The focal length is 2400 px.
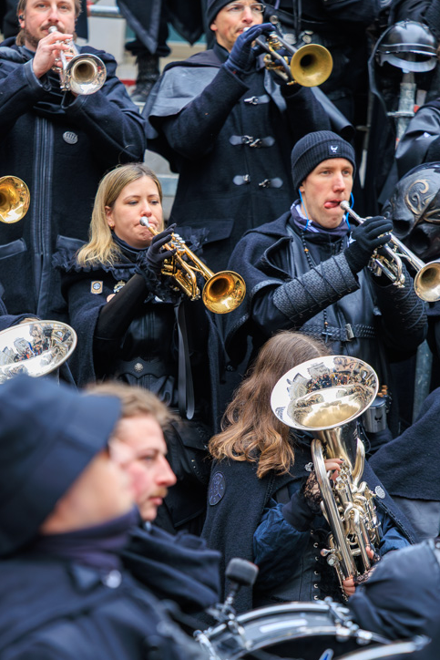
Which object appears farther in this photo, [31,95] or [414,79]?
[414,79]

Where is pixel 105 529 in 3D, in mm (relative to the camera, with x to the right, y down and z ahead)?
(-215, 374, 4488)

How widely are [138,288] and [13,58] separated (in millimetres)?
2254

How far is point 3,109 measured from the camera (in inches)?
413

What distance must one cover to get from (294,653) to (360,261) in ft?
12.5

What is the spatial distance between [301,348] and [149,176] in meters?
1.77

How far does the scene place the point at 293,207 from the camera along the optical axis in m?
10.4

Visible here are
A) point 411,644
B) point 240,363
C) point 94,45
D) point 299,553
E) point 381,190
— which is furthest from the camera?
point 94,45

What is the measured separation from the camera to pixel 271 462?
850cm

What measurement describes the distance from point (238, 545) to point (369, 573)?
0.77 meters

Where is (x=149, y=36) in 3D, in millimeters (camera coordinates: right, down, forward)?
(-397, -1658, 13585)

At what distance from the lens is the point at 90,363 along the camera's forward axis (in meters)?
9.35

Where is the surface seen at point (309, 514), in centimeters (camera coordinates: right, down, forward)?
(30, 62, 800)

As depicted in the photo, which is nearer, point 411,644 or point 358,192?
point 411,644

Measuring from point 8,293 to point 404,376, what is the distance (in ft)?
6.29

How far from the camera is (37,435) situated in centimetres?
435

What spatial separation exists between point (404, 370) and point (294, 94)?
1.40m

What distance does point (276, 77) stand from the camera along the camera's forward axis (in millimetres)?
11078

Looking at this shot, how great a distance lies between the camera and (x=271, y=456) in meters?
8.54

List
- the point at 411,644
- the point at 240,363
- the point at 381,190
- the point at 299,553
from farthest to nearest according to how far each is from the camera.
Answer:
the point at 381,190 > the point at 240,363 > the point at 299,553 > the point at 411,644

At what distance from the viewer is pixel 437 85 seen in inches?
510

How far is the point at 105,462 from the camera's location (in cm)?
455
